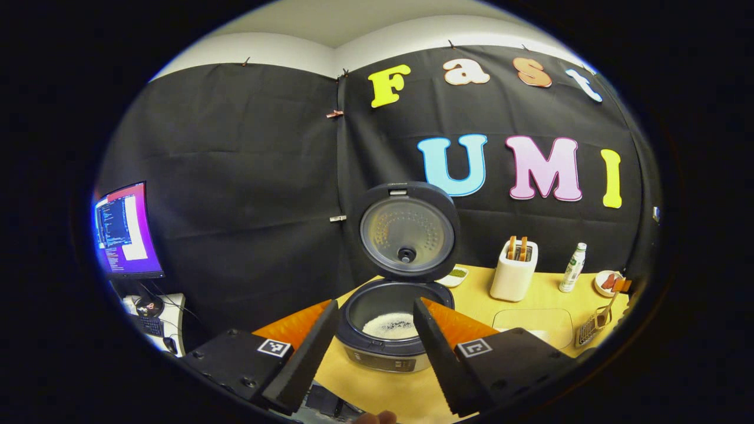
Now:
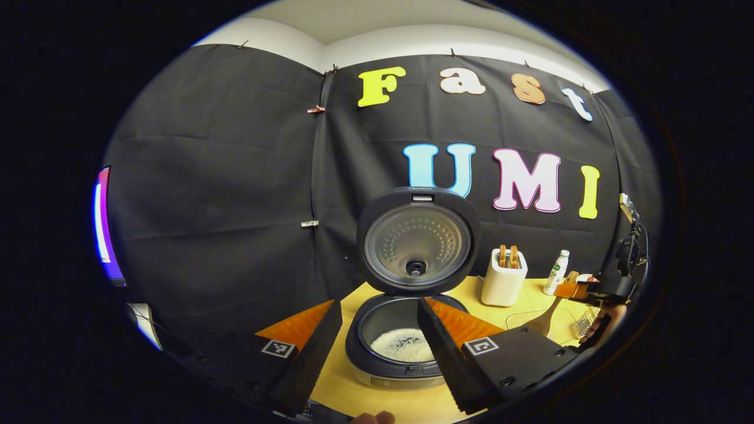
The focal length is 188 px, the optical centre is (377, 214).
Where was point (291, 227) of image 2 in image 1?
[320, 222]
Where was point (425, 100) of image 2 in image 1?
[432, 95]
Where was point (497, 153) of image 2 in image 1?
[509, 141]
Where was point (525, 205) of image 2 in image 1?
[544, 193]
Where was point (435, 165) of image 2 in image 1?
[449, 158]
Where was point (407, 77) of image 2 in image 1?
[413, 74]
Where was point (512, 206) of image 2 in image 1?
[530, 195]
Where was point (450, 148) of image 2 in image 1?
[461, 140]
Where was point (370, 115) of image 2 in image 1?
[384, 114]
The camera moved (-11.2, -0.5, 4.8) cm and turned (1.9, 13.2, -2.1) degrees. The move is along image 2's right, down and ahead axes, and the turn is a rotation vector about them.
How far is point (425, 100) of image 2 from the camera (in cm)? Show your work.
In image 1: (432, 95)
Lens distortion: too large to triangulate
Estimated depth ~ 76.1 cm
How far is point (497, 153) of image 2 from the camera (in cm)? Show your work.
In image 1: (509, 141)
Lens distortion: too large to triangulate
Estimated depth ~ 66.6 cm
